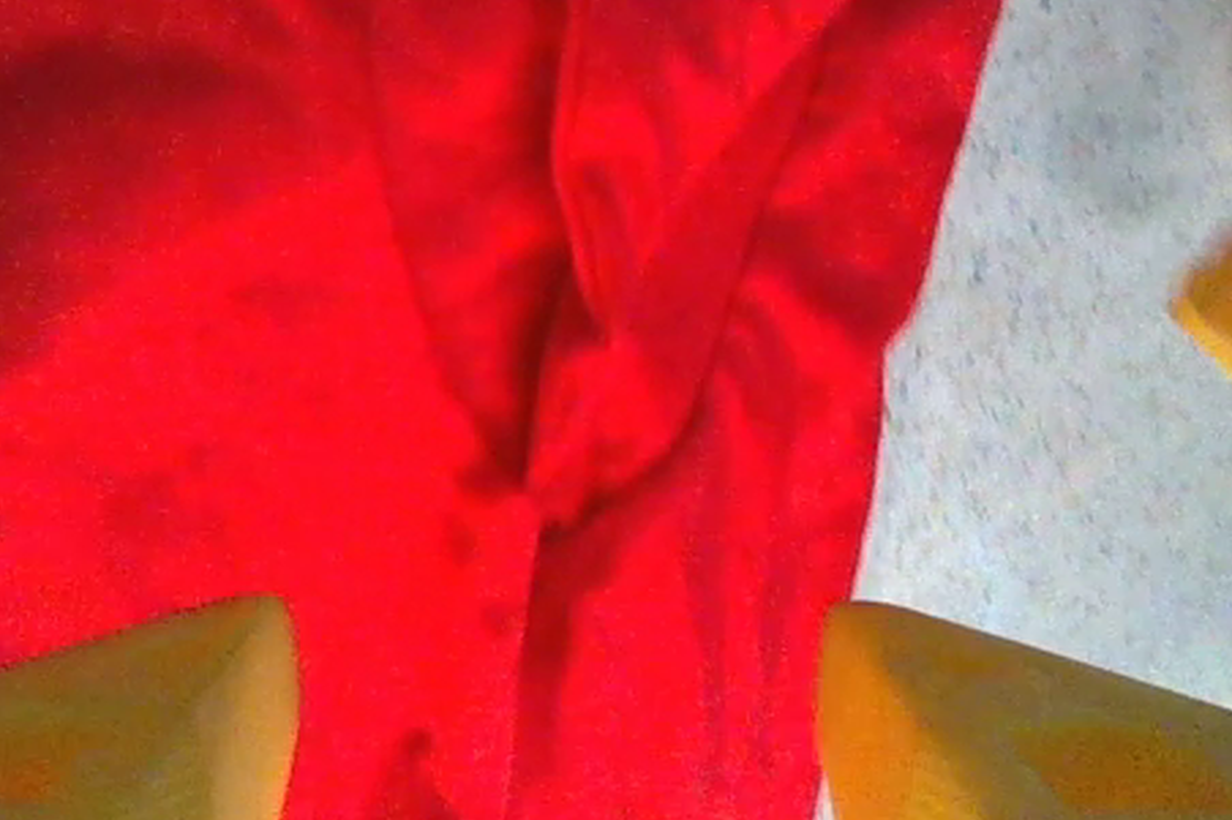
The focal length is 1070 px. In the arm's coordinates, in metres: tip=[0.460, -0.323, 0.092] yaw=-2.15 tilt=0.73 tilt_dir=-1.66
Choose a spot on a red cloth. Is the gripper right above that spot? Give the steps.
Red cloth: pixel (317, 107)
Going straight down, the gripper lands at: (280, 476)
Gap right in the image ≈ 0.008 m
Gap up in the image ≈ 0.047 m
Image right, in the arm's axes = (cos(yaw), sin(yaw)) = (cos(-2.15), sin(-2.15)) = (-0.547, -0.837)
Image up, in the arm's axes = (-sin(yaw), cos(yaw)) = (0.837, -0.547)
Move = gap right × image right + gap up × image up = 0.008 × (-0.547, -0.837) + 0.047 × (0.837, -0.547) = (0.035, -0.032) m
New position = tip + move = (0.460, -0.323) + (0.035, -0.032) = (0.495, -0.355) m
Length of the move = √(0.035² + (-0.032)²) = 0.047 m
Lined up (within 0.02 m)? 0.047 ≥ 0.02, so no
